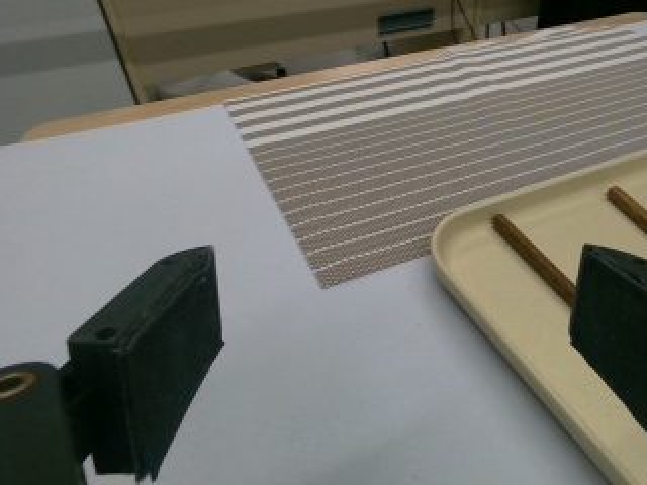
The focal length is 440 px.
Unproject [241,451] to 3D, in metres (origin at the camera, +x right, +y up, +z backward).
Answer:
(-0.027, -0.070, -0.147)

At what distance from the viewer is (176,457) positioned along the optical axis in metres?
0.148

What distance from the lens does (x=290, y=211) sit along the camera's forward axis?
0.253 meters

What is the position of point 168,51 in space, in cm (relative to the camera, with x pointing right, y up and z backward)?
(-44.1, 54.8, -127.9)

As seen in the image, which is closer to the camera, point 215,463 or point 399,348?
point 215,463

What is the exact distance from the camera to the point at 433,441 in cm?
14.3

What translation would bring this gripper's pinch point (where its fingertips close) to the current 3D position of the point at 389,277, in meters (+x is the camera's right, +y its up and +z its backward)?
(0.015, -0.009, -0.091)

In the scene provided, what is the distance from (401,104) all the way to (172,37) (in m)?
1.124

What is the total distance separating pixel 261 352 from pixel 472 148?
0.658 ft

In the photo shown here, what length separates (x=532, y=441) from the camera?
13.9cm

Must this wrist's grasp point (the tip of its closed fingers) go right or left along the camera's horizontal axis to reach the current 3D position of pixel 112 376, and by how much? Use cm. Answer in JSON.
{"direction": "left", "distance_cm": 4.7}

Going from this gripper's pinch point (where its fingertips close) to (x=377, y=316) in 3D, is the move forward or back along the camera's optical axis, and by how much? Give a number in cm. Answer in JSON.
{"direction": "forward", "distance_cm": 7.4}

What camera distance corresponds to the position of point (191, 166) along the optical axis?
30.3 cm

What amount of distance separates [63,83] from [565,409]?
139.1 centimetres

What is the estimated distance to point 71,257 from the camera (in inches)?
9.32

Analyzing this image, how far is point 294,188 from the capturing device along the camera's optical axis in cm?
27.0

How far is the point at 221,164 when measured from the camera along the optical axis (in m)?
0.301

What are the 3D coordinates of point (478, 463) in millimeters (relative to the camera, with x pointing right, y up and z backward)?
(49, -70, -136)

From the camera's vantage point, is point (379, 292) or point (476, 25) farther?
point (476, 25)

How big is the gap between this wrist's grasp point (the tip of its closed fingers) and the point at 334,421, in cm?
6.9

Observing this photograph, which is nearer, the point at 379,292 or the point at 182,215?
the point at 379,292

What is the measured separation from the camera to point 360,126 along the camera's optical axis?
33.0 centimetres

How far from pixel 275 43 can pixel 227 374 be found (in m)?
1.370

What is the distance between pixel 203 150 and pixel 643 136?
0.306m

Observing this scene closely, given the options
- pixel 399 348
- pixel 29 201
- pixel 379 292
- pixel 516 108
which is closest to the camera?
pixel 399 348

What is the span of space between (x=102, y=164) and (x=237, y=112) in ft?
0.366

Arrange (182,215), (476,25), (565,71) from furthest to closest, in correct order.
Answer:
(476,25) → (565,71) → (182,215)
